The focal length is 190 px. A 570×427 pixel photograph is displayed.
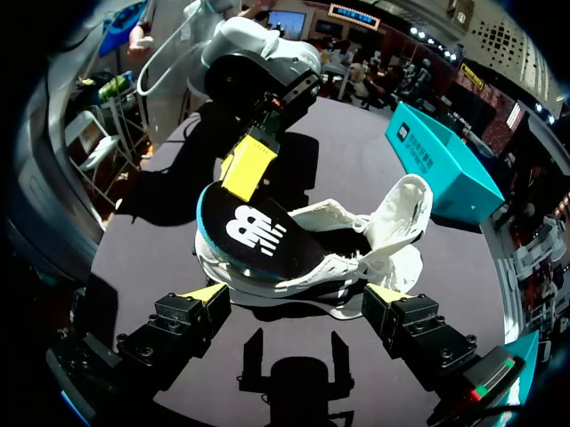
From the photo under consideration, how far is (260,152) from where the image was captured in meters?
0.12

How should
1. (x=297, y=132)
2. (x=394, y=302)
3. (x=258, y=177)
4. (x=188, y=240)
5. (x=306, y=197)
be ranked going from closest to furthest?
(x=394, y=302)
(x=258, y=177)
(x=188, y=240)
(x=306, y=197)
(x=297, y=132)

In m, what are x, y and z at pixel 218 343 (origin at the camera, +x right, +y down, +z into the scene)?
(-0.092, 0.146, 0.169)

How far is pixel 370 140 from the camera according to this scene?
0.51m

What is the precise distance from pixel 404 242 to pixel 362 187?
27.0 centimetres

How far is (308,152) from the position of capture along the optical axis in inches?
15.88

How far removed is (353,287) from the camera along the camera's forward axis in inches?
6.96

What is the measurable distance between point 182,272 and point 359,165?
1.361 ft

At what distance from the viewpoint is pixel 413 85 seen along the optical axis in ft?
8.85

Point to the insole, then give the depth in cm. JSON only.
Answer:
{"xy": [254, 233], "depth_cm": 11.4}

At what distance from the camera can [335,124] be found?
1.738 ft

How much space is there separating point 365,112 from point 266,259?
809 mm

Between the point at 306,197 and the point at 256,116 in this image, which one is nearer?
the point at 256,116

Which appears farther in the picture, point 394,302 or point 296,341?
point 296,341

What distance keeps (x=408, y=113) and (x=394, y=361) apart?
0.60 m

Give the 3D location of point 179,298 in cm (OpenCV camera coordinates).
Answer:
(-5.5, 3.7, 6.9)

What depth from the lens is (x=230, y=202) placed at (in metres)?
0.11

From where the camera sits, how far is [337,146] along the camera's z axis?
1.463 feet
